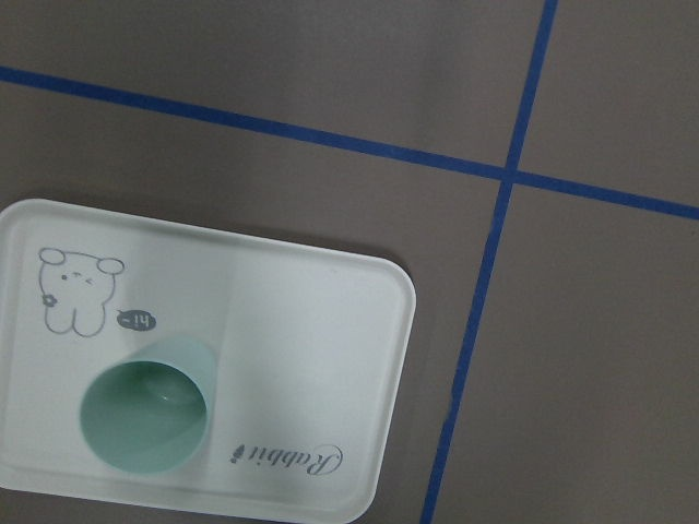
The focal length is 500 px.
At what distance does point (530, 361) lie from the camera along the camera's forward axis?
41.6 cm

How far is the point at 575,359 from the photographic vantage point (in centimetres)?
41.9

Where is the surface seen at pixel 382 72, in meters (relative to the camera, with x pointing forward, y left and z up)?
(0.372, -0.024, 0.138)

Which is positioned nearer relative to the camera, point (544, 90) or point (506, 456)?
point (544, 90)

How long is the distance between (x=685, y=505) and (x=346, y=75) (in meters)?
0.474

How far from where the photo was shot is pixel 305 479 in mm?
411

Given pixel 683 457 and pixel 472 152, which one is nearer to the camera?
pixel 472 152

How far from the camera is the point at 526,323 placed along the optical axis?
41.1 cm

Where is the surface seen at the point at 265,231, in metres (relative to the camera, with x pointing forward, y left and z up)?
(0.381, 0.063, 0.021)

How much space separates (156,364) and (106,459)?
83 millimetres

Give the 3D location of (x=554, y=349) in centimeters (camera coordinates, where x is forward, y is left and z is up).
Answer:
(41.6, -16.9, -7.4)

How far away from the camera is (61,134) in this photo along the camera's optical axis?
14.12 inches

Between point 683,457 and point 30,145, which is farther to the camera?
point 683,457

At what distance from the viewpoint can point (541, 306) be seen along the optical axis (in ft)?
1.343

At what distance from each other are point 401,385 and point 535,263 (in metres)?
0.146

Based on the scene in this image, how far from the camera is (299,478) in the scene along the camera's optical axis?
41.0cm

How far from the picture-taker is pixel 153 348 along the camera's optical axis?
15.14 inches

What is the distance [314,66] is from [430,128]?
3.85 inches

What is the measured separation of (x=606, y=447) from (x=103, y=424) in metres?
0.400

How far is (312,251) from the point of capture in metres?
0.384
